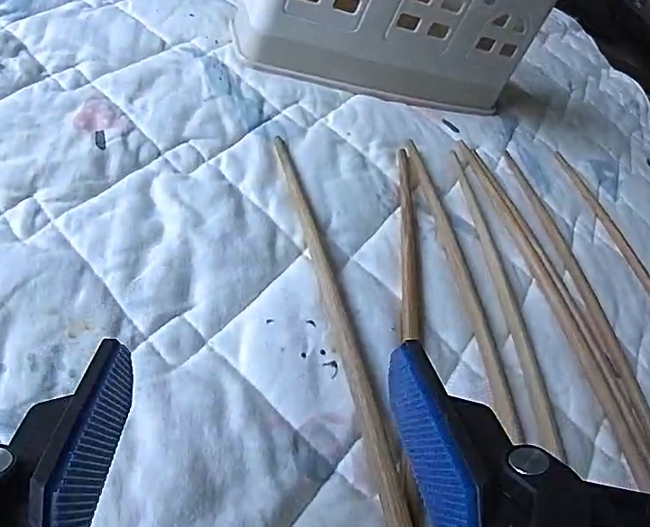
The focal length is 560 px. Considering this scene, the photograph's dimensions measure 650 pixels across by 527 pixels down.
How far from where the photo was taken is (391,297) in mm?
231

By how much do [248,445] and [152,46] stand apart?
227 mm

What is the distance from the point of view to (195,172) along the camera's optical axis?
238 millimetres

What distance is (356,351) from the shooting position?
20.2cm

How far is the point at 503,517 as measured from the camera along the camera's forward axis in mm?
74

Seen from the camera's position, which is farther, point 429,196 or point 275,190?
point 429,196

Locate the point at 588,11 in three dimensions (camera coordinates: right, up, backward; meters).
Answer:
(0.525, 0.468, -0.911)

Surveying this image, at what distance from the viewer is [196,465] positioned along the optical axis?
158 millimetres

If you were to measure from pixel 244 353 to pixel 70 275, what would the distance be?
0.068 m

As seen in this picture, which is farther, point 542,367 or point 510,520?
point 542,367

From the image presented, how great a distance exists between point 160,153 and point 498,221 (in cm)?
18.1

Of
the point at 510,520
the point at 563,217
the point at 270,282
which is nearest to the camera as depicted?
the point at 510,520

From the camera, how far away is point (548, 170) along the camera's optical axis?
361mm

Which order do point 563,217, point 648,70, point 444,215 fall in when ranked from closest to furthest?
point 444,215 < point 563,217 < point 648,70

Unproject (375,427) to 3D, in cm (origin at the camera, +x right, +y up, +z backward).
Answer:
(1.8, -5.6, -18.4)

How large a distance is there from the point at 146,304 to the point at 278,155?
106 millimetres

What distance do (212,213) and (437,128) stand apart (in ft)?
0.573

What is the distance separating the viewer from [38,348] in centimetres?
16.1

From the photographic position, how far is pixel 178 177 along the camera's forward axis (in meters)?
0.230

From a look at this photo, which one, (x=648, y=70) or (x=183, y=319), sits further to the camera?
(x=648, y=70)

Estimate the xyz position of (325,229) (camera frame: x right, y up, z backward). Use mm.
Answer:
(0, 15, -243)

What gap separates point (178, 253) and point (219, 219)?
0.085 feet

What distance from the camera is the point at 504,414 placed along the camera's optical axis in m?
0.209
